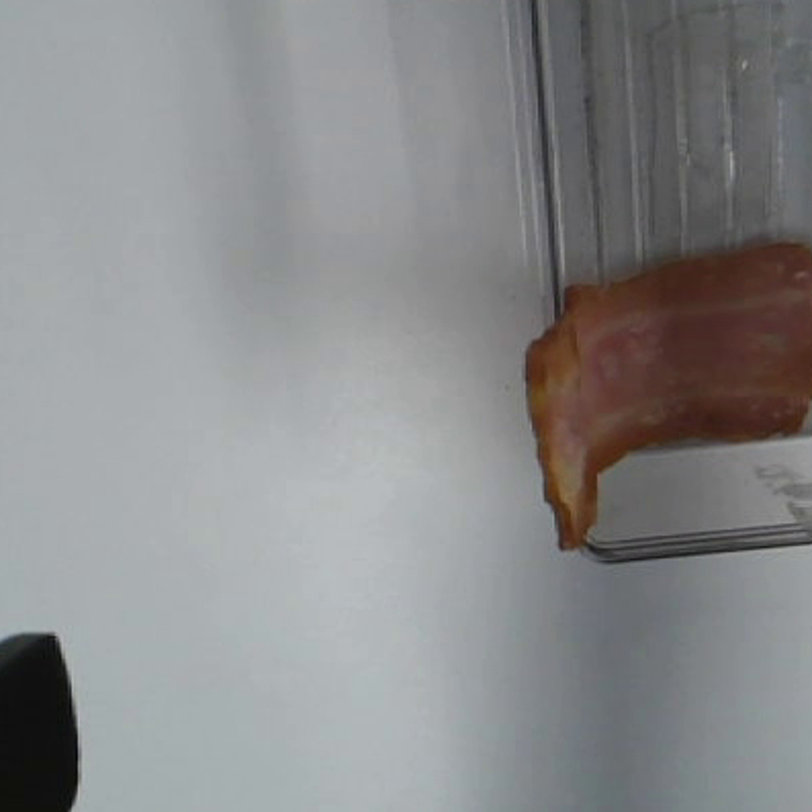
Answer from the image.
distance left right from fingers to the bacon strip at [708, 346]?
Just about 59 mm right.
Compute the depth of the bacon strip at [708, 346] in camera coordinates.
250 mm or so.
In the end effector frame, what up/down move lines me up with the bacon strip at [708, 346]?
Just 4 mm up.
